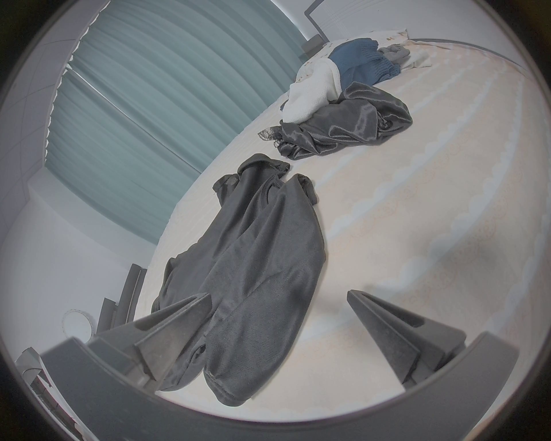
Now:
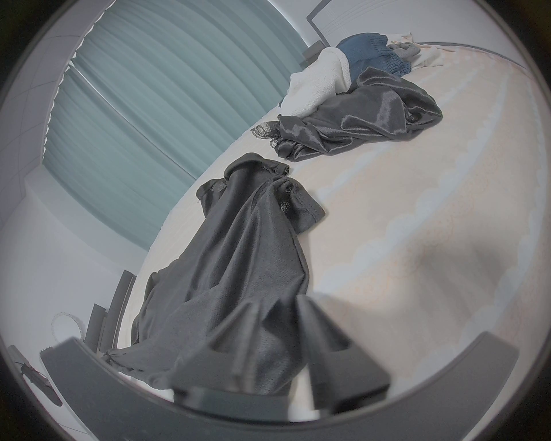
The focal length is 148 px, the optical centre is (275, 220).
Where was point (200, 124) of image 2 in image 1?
[203, 119]
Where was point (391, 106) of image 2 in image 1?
[367, 118]
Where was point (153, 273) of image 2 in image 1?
[171, 259]
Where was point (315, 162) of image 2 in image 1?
[310, 161]
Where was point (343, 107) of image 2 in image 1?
[331, 118]
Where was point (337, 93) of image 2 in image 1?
[329, 101]
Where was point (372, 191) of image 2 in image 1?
[347, 183]
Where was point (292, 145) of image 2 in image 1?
[292, 146]
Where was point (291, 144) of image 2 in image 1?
[291, 146]
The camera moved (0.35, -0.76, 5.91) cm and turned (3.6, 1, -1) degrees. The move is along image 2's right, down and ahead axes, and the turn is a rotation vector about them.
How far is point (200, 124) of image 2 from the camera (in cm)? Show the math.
Same point in image 1: (203, 119)
Lens distortion: too large to triangulate
Estimated depth ≈ 113.5 cm
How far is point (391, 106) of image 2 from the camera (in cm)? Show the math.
Same point in image 1: (367, 118)
Lens distortion: too large to triangulate
Estimated depth ≈ 9.9 cm
